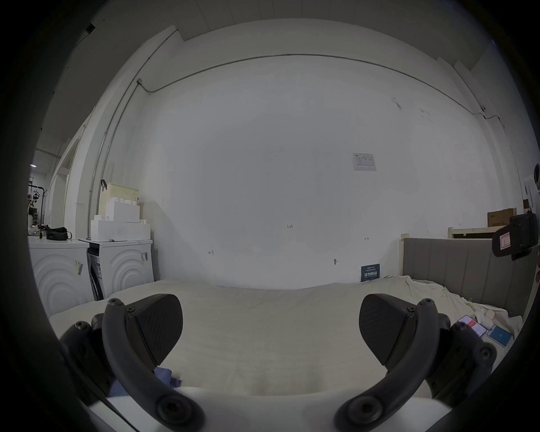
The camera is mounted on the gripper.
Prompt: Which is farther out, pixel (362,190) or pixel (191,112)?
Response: It's pixel (191,112).

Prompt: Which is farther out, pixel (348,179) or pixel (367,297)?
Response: It's pixel (348,179).

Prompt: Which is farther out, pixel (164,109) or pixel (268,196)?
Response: It's pixel (164,109).

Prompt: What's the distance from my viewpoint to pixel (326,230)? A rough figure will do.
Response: It's about 1142 mm away.

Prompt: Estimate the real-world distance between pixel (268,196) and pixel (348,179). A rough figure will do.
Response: ~657 mm

